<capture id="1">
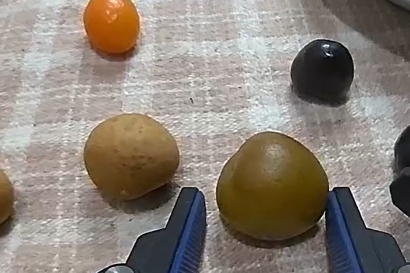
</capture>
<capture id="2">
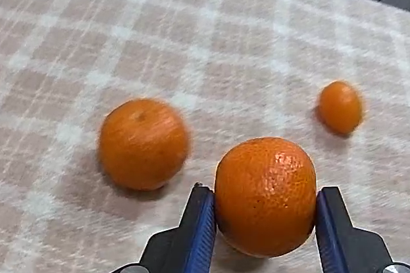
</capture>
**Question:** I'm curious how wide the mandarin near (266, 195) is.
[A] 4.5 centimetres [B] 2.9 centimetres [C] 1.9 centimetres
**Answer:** B

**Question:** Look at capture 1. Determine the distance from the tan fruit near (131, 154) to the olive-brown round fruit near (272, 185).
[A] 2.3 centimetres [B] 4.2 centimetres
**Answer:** B

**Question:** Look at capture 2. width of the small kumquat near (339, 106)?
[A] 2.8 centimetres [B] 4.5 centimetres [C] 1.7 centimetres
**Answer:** A

